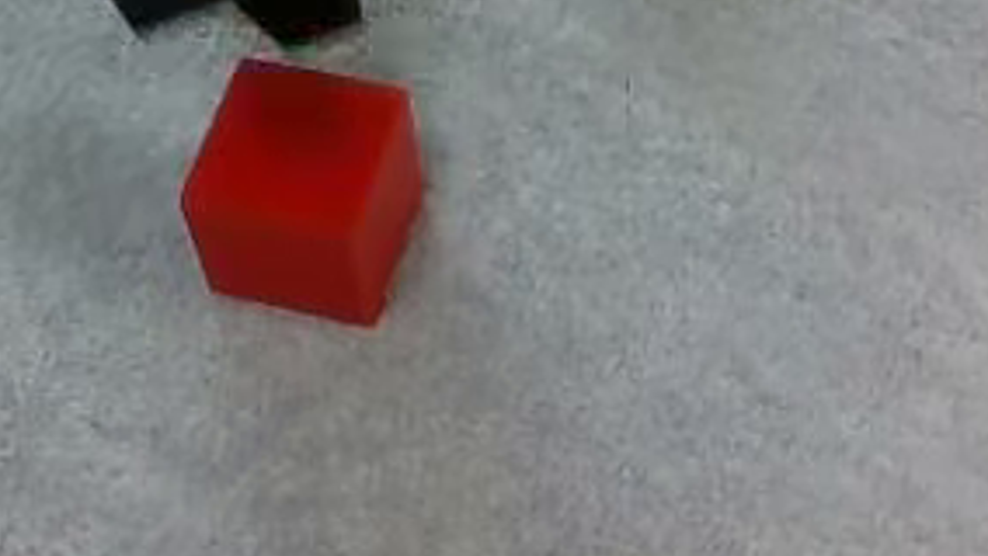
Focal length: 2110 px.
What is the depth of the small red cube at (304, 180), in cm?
48.0
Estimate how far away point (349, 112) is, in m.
0.46
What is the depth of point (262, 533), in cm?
44.5
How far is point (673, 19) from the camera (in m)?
0.52
